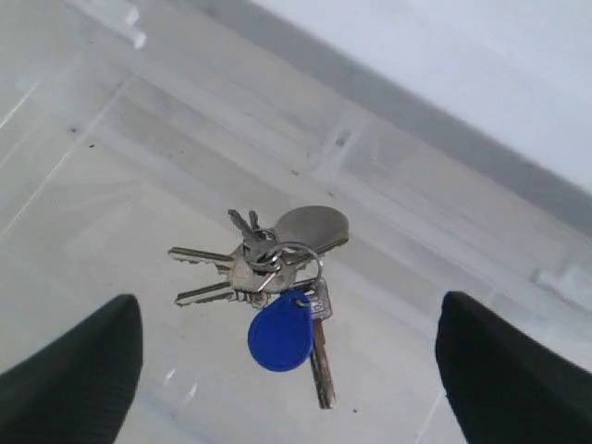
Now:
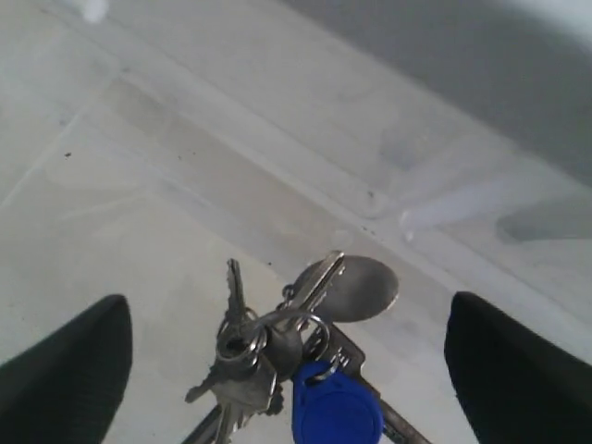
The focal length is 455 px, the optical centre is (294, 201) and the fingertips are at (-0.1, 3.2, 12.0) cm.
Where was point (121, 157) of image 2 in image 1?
[124, 158]
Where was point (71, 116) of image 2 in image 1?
[84, 126]
